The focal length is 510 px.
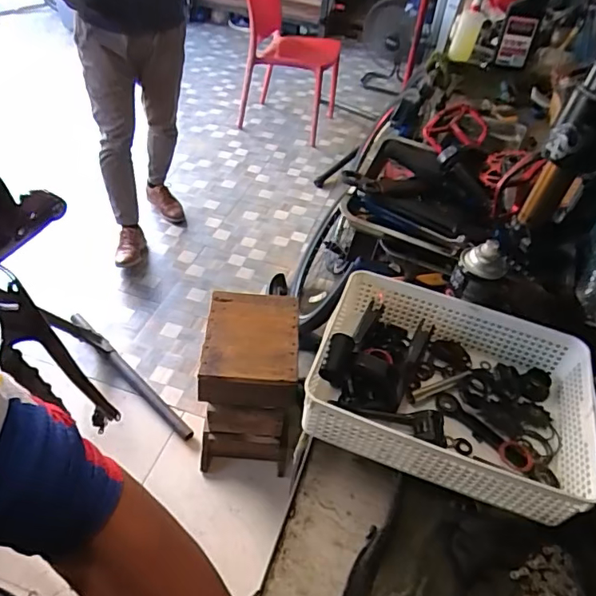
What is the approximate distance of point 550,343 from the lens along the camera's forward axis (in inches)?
27.63

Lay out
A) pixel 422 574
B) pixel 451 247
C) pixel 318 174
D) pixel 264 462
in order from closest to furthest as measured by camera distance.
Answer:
pixel 422 574 < pixel 451 247 < pixel 264 462 < pixel 318 174

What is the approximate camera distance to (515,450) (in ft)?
2.049

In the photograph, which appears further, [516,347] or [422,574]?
[516,347]

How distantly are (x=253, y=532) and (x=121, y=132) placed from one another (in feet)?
4.771

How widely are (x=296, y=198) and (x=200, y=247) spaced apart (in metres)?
0.608

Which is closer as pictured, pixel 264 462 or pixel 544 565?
pixel 544 565

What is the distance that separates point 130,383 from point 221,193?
3.899 ft

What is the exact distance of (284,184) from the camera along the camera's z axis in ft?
8.862

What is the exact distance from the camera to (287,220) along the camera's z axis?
2.478 meters

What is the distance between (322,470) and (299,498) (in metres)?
0.044

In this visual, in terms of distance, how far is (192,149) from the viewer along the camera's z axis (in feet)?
9.259

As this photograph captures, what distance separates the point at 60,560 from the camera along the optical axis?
33.6cm

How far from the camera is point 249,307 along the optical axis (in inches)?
57.16

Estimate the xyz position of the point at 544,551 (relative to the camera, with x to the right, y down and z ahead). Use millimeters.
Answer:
(269, 278, 567)

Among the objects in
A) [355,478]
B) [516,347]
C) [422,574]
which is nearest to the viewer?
[422,574]

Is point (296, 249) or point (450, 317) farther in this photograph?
point (296, 249)

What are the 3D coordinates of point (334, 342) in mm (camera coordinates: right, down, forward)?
(45, 55, 639)

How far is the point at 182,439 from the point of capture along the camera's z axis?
1590mm

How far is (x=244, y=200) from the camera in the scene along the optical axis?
2.504 metres

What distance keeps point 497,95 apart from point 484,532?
131.8 centimetres

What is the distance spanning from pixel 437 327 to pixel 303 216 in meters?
1.814

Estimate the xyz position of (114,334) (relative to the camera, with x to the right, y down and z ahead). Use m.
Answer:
(-0.658, 0.130, 1.819)
